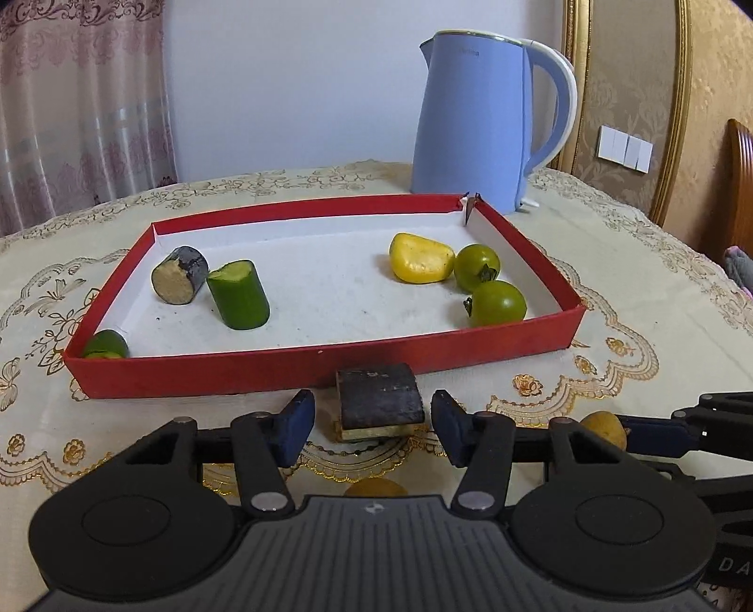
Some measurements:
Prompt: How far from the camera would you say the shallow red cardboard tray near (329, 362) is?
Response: 165 millimeters.

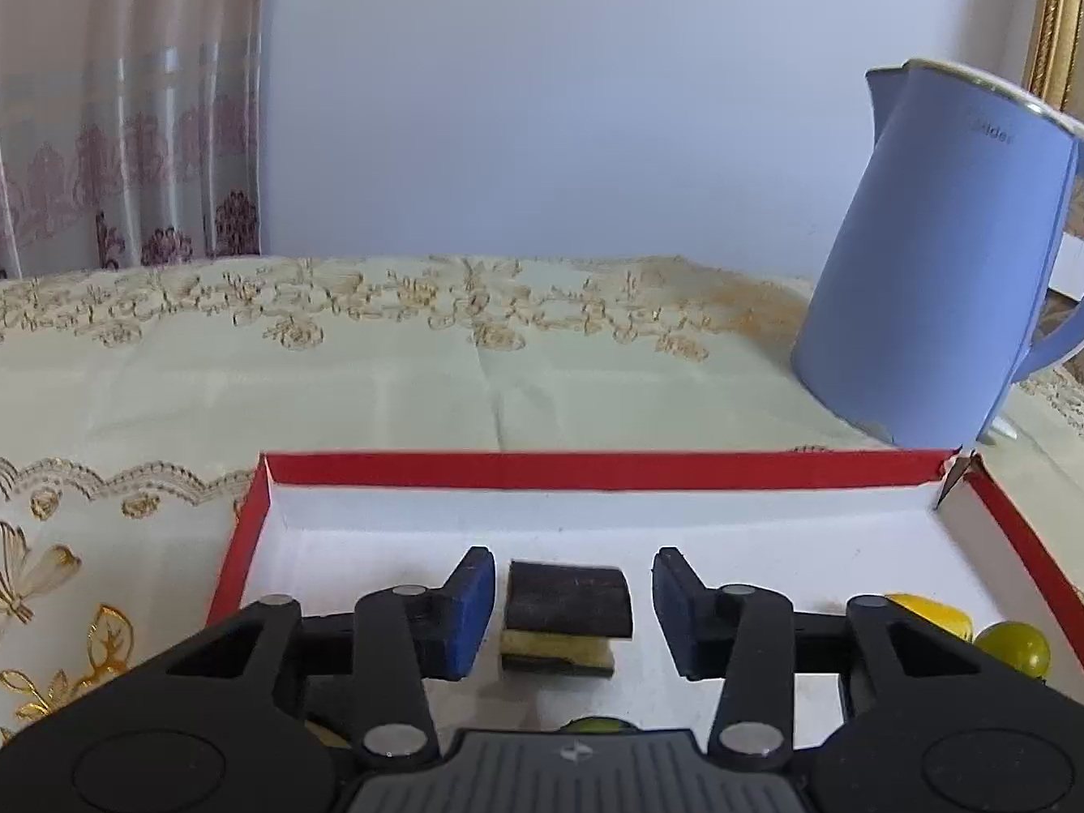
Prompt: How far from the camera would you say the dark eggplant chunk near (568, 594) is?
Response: 164 millimeters.

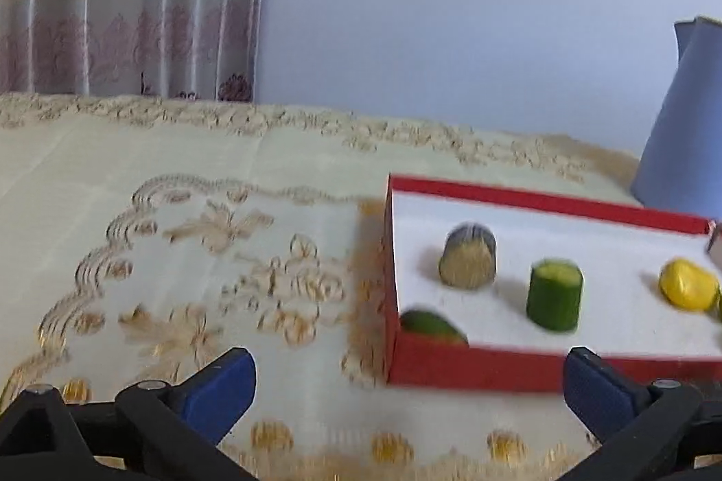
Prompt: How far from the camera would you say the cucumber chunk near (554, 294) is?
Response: 288 millimeters.

